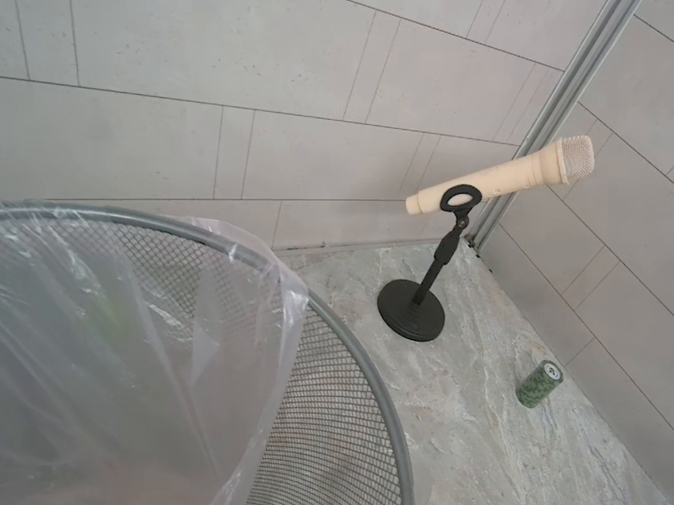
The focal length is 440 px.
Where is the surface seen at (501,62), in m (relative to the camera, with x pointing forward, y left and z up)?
(0.660, -0.249, 0.260)

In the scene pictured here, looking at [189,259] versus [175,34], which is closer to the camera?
[189,259]

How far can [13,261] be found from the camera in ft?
0.768

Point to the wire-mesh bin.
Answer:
(370, 392)

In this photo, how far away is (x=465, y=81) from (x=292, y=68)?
263 mm

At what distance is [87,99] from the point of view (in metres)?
0.498

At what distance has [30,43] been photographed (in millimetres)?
454

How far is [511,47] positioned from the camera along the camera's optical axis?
0.647 meters

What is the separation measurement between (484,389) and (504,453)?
94 mm

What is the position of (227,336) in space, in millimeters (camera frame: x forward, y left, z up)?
(271, 63, -50)

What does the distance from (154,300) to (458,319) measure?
524 millimetres

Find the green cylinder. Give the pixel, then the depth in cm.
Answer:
(540,384), 58.2 cm

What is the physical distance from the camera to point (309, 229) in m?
0.724

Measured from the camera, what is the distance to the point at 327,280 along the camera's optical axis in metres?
0.666

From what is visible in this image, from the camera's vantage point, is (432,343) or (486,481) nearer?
(486,481)

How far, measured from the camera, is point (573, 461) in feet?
1.821

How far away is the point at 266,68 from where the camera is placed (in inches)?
21.38

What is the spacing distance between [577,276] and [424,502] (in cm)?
50.3

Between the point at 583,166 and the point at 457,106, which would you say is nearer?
the point at 583,166
